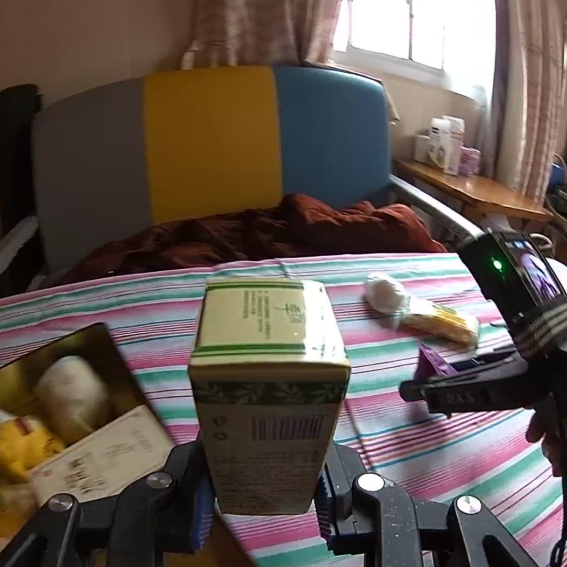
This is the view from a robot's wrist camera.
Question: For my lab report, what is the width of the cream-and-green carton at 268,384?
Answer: 3 centimetres.

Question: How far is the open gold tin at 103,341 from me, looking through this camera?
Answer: 29 centimetres.

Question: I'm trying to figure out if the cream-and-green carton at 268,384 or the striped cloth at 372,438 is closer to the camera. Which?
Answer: The cream-and-green carton.

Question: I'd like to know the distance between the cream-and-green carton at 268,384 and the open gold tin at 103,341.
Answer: 27 centimetres.

